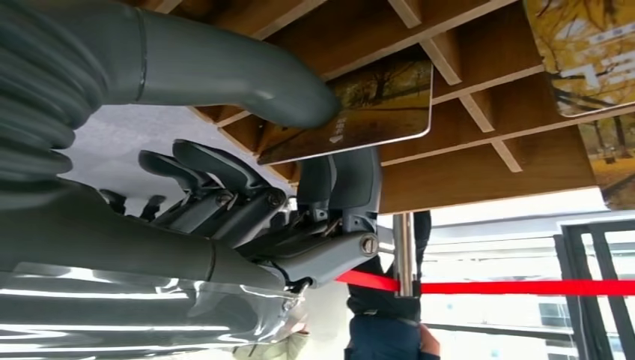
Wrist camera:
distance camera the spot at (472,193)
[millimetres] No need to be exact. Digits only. 172
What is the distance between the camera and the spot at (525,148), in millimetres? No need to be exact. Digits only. 162
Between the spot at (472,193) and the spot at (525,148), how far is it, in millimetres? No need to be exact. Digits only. 32
